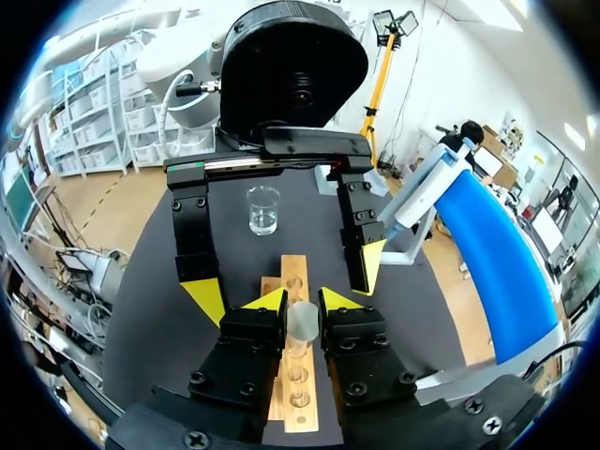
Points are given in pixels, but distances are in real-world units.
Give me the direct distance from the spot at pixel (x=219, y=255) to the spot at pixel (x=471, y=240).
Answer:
About 0.40 metres
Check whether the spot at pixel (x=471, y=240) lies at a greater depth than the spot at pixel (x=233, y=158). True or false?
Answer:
True
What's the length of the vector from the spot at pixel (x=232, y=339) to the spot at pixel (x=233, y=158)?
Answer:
About 0.09 metres
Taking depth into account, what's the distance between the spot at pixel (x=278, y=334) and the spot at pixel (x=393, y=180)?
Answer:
About 2.62 metres
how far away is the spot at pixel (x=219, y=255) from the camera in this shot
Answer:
About 0.36 metres
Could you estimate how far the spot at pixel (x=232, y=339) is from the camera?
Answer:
About 0.07 metres
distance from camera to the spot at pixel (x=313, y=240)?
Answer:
About 0.42 metres
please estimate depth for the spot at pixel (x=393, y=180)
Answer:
About 2.35 metres
